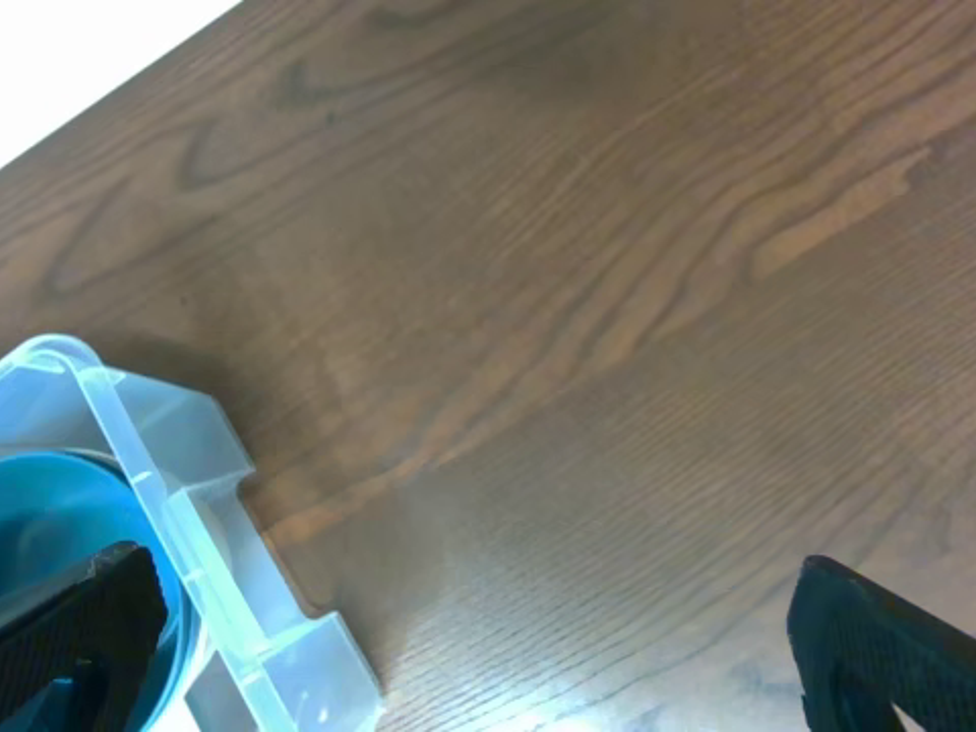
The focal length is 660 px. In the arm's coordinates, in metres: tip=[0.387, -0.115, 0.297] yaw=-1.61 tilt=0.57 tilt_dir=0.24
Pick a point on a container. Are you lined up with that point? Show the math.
Container: at (49, 403)
Spot straight below the gripper: (558, 482)
Offset right in the image: about -0.266 m
Offset up in the image: about 0.043 m
Image right, in the arm's axes = (cos(yaw), sin(yaw)) = (cos(-1.61), sin(-1.61)) = (-0.039, -0.999)
Image up, in the arm's axes = (-sin(yaw), cos(yaw)) = (0.999, -0.039)
Move = offset right * image right + offset up * image up = -0.266 * (-0.039, -0.999) + 0.043 * (0.999, -0.039) = (0.053, 0.264) m
Goal = tip + move = (0.387, -0.115) + (0.053, 0.264) = (0.440, 0.149) m
Length of the move = sqrt(0.053^2 + 0.264^2) = 0.269 m
Lined up (within 0.02 m)? 0.269 >= 0.02, so no
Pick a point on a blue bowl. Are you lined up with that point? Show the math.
Blue bowl: at (45, 507)
Spot straight below the gripper: (558, 482)
Offset right in the image: about -0.300 m
Offset up in the image: about -0.017 m
Image right, in the arm's axes = (cos(yaw), sin(yaw)) = (cos(-1.61), sin(-1.61)) = (-0.039, -0.999)
Image up, in the arm's axes = (-sin(yaw), cos(yaw)) = (0.999, -0.039)
Move = offset right * image right + offset up * image up = -0.300 * (-0.039, -0.999) + (-0.017) * (0.999, -0.039) = (-0.005, 0.300) m
Goal = tip + move = (0.387, -0.115) + (-0.005, 0.300) = (0.382, 0.185) m
Length of the move = sqrt((-0.005)^2 + 0.300^2) = 0.300 m
Lined up (within 0.02 m)? 0.300 >= 0.02, so no
